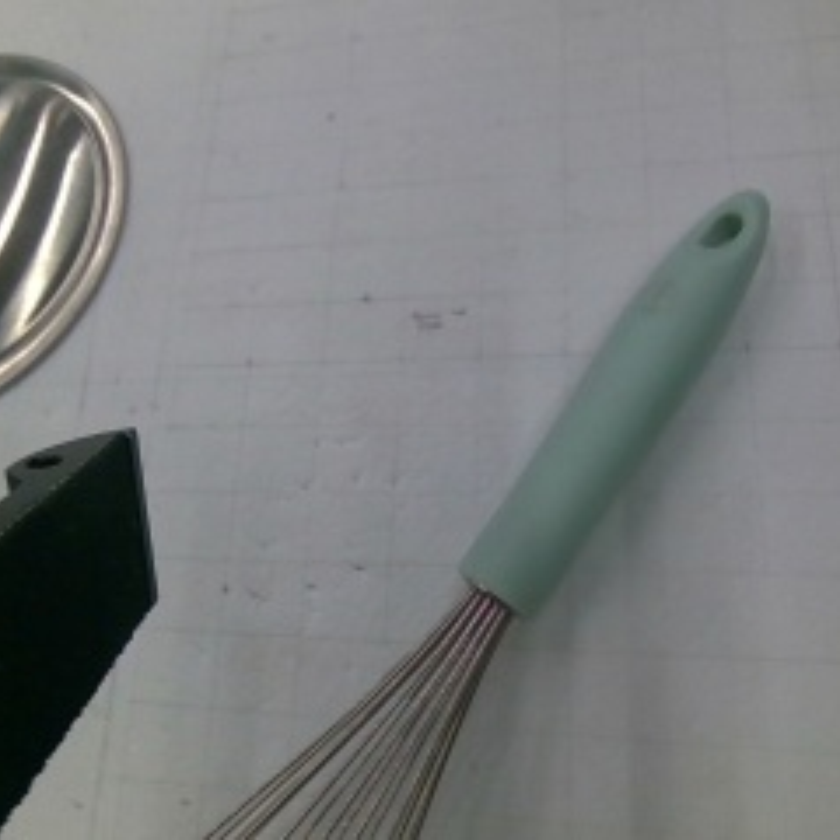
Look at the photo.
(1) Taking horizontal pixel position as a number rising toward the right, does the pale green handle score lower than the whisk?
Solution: no
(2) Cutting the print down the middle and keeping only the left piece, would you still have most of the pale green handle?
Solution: no
